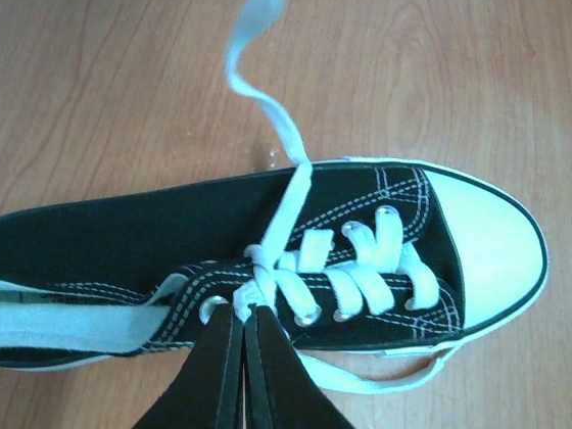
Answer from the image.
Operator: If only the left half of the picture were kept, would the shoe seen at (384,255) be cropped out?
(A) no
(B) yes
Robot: (B) yes
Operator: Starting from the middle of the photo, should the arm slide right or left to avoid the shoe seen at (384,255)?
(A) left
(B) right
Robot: (A) left
